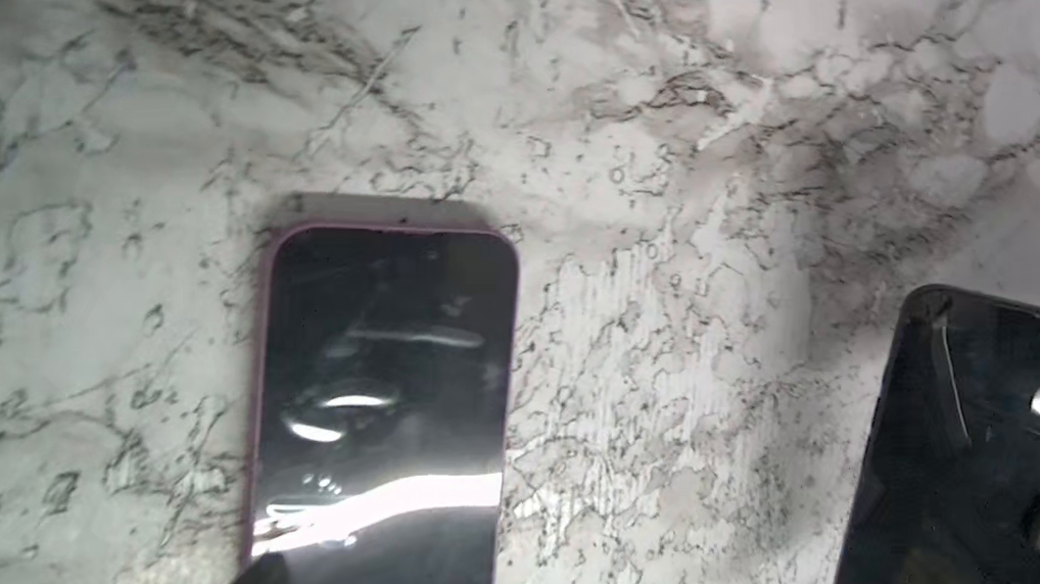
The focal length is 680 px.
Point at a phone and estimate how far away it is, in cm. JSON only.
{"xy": [389, 304], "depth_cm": 18.7}
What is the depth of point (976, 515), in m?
0.23
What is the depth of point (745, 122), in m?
0.27
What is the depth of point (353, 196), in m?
0.19
